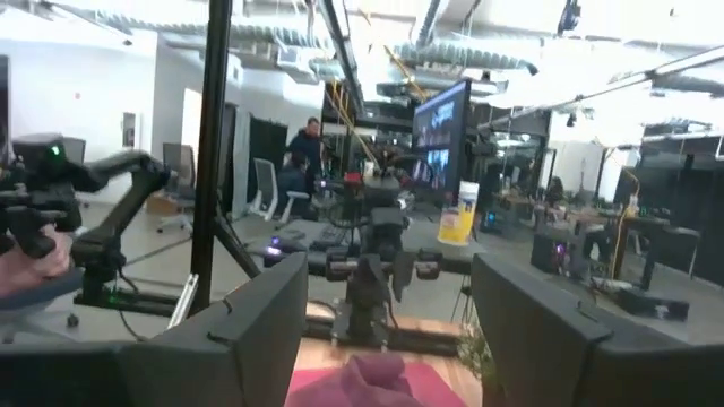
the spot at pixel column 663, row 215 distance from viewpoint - 4516 mm.
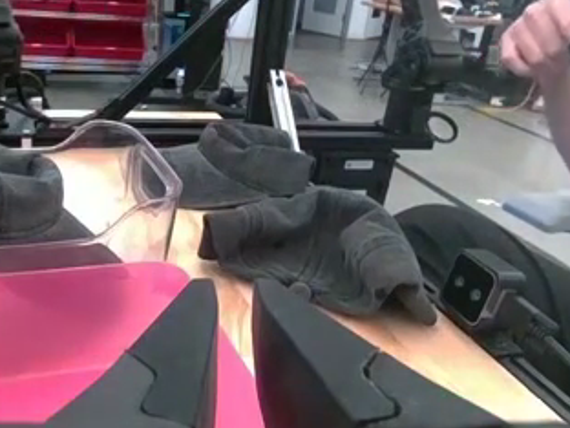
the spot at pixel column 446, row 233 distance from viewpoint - 594 mm.
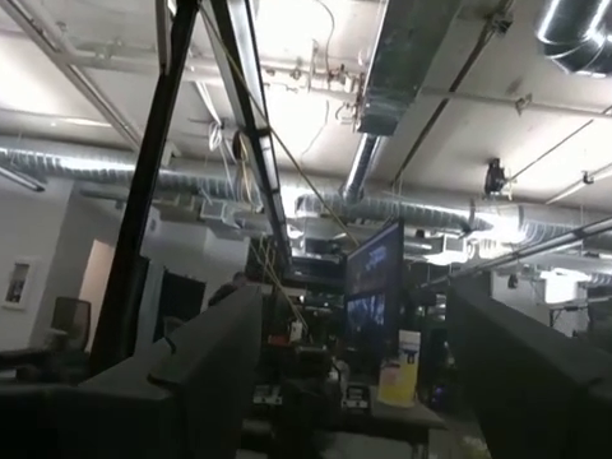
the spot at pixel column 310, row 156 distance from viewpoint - 4395 mm.
